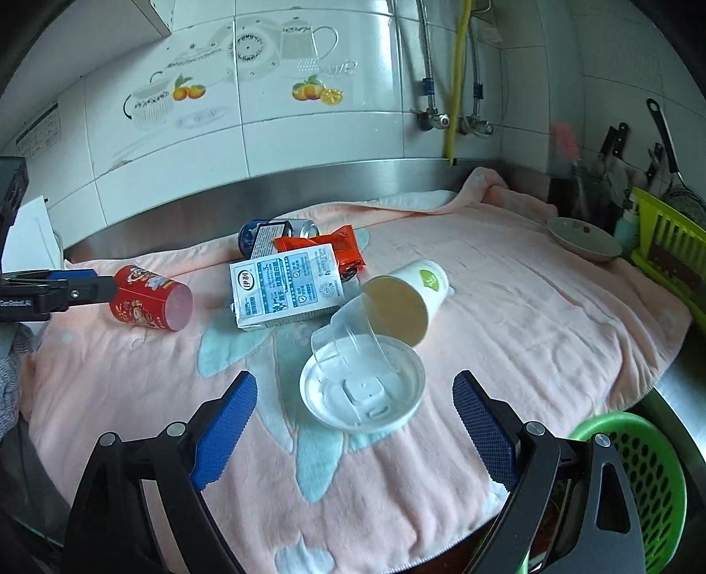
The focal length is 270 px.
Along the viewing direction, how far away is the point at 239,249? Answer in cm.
Roughly 36.9 centimetres.
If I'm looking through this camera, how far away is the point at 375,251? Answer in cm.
Roughly 40.2 centimetres.
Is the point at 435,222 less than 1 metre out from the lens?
Yep.
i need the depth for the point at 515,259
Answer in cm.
Roughly 36.0 centimetres.
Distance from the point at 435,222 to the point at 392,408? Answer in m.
Roughly 0.398 metres.
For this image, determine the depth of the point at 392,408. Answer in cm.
Roughly 18.4 centimetres.
